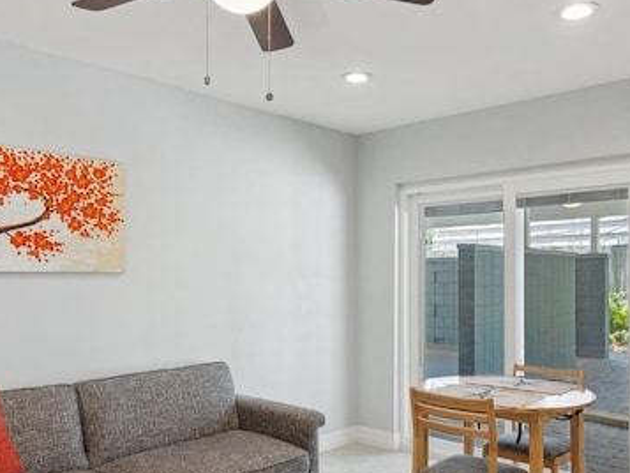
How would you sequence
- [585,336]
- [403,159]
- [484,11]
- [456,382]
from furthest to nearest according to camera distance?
[403,159] > [585,336] > [456,382] > [484,11]

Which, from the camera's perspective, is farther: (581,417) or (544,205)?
(544,205)

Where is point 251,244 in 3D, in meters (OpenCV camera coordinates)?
(-0.44, 0.06, 4.21)

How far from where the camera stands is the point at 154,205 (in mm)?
3664

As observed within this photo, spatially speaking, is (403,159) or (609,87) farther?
(403,159)

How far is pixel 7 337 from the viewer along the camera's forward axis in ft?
9.91

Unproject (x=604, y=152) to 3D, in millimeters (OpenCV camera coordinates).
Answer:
(1755, -504, 3675)

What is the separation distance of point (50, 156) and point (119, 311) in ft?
2.99

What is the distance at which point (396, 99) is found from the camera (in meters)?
4.03

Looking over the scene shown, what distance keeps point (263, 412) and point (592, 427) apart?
210 centimetres

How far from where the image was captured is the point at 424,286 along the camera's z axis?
4.80 metres

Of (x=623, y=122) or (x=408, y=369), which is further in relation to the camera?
(x=408, y=369)

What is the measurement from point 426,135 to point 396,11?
6.38ft

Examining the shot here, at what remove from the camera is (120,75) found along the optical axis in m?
3.54

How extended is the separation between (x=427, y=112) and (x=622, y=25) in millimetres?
1632

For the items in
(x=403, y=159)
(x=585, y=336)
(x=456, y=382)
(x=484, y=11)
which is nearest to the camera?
(x=484, y=11)

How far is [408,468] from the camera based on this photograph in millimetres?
4170

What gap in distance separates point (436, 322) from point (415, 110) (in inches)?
63.9

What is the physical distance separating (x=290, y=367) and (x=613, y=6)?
9.93 ft

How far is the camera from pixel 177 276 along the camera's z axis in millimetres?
3765

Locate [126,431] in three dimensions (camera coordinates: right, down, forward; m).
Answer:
(-0.97, 1.00, 3.10)

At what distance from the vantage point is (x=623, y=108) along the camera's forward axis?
11.8ft

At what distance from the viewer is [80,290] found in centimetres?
330
